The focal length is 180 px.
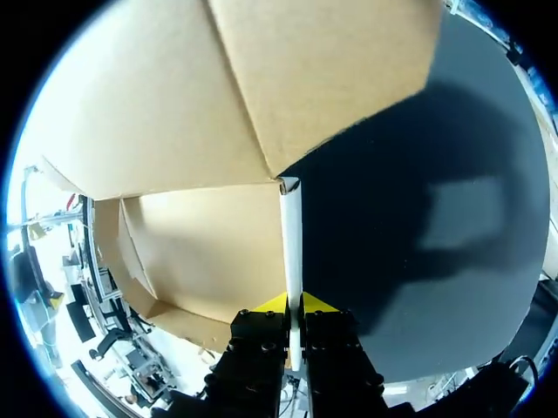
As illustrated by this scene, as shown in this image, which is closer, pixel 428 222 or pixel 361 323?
pixel 428 222

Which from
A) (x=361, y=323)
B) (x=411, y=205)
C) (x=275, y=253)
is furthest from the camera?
(x=361, y=323)

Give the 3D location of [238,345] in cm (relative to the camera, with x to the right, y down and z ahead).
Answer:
(-2.2, 5.0, 6.1)

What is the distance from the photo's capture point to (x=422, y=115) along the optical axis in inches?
4.72

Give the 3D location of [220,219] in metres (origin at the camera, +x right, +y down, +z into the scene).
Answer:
(-0.047, -0.003, 0.113)

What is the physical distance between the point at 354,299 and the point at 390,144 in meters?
0.15

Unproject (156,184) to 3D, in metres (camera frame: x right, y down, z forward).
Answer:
(-0.088, -0.025, 0.093)

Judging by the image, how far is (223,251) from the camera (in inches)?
4.78

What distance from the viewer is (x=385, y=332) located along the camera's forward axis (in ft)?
0.49

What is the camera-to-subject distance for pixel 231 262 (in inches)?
4.87

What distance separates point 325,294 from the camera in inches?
6.41

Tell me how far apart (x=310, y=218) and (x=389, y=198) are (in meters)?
0.07

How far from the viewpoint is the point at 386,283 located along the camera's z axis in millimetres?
146

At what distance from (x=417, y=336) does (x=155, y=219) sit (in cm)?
28.5

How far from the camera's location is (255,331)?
6.9 centimetres

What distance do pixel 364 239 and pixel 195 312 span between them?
18.3cm

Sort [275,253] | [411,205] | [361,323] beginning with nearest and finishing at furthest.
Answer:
[275,253], [411,205], [361,323]

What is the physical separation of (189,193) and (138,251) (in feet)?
0.38

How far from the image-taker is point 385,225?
0.14 m

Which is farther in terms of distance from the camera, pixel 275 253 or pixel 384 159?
pixel 384 159

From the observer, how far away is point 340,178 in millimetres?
150

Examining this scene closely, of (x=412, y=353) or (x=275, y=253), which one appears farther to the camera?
(x=412, y=353)

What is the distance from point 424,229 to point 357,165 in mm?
83
